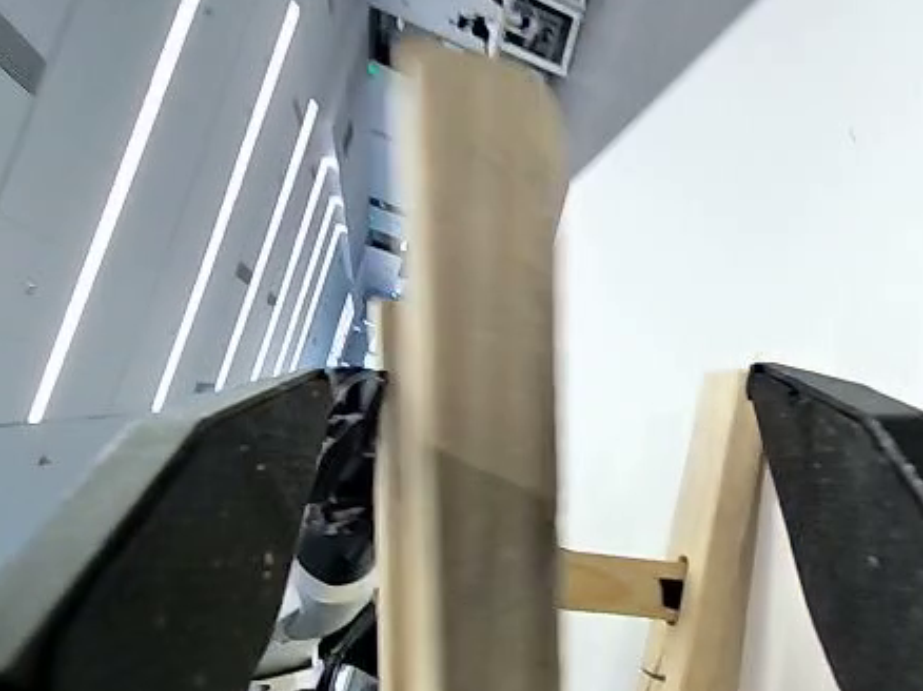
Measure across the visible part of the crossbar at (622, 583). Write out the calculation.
Physical size ≈ 2.6 cm
Edges: (620, 614), (624, 558)
Size in the image = √((624 − 620)² + (614 − 558)²) = 56 px
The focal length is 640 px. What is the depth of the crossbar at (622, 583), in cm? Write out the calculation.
Depth = focal length × physical size / size in the image = 640 × 2.6 / 56 = 29.7 cm
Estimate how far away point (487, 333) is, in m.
0.083
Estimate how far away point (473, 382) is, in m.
0.081
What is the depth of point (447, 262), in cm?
8.3
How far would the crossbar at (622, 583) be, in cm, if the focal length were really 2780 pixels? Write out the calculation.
Depth = focal length × physical size / size in the image = 2780 × 2.6 / 56 = 129.1 cm
